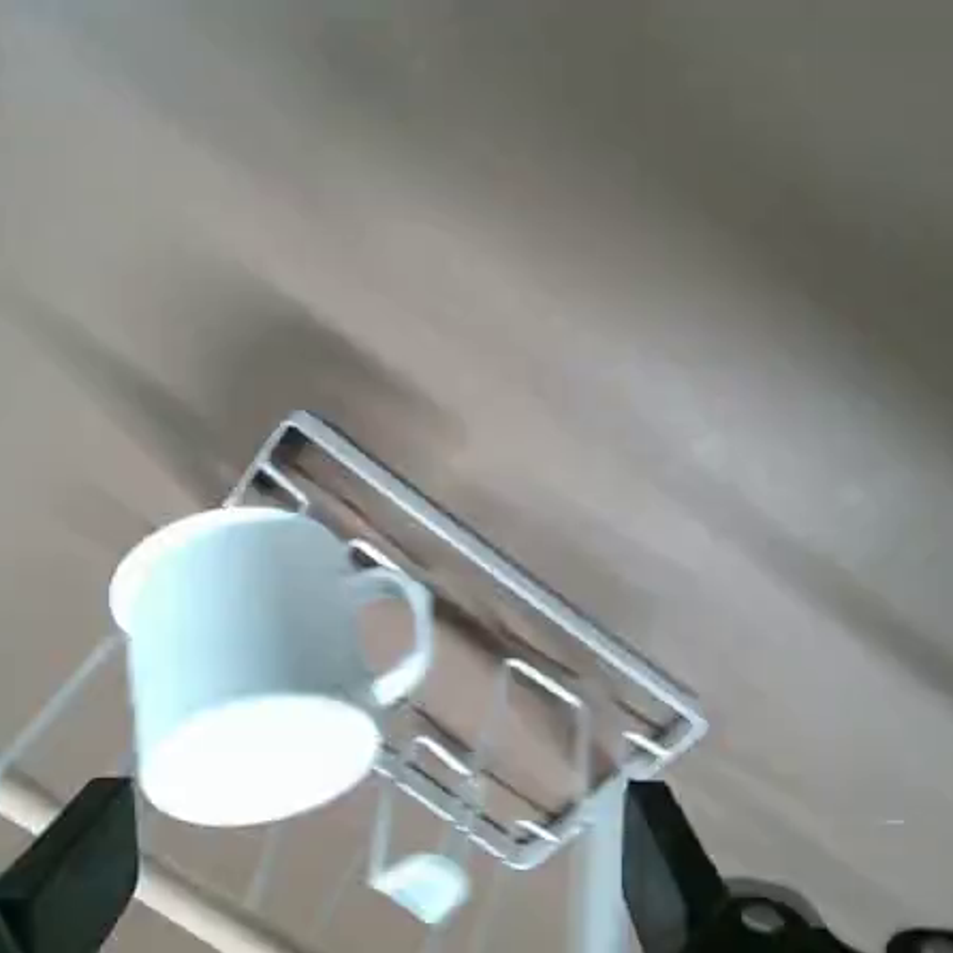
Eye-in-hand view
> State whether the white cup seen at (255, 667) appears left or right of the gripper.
left
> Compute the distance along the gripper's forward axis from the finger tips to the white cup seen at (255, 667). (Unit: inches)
around 2.3 inches
